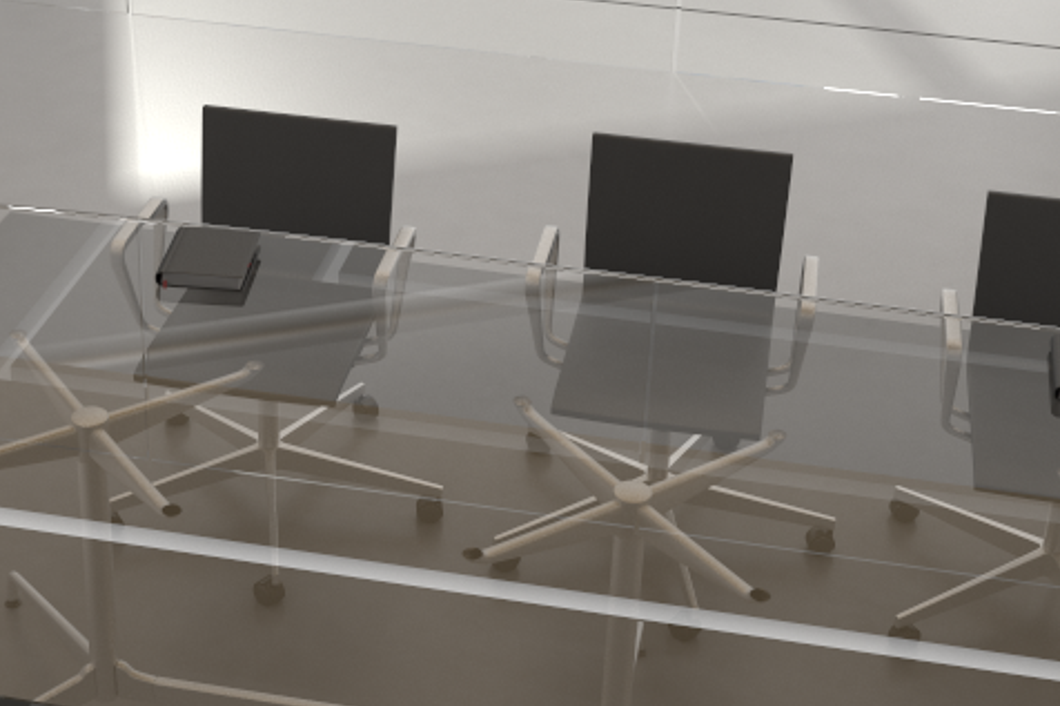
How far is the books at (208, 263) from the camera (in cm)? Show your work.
Endpoints: (164, 255), (258, 262)
Real size ≈ 17.8 cm
Size in pixels = √((258 - 164)² + (262 - 255)²) = 94 px
Focal length ≈ 1970 px
Depth = focal length × real size / size in pixels = 1970 × 17.8 / 94 = 373.0 cm
